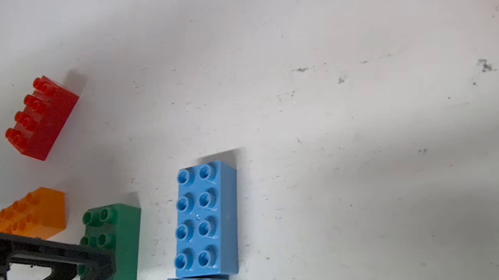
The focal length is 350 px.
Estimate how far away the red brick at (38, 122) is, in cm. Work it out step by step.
Real size ≈ 6.4 cm
Edge pixels: (21, 154), (59, 85)
Size in pixels = √((59 − 21)² + (154 − 85)²) = 79 px
Distance = focal length × real size ÷ size in pixels = 350 × 6.4 ÷ 79 = 28.4 cm
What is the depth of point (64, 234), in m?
0.279
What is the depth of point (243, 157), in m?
0.228
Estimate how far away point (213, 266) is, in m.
0.195
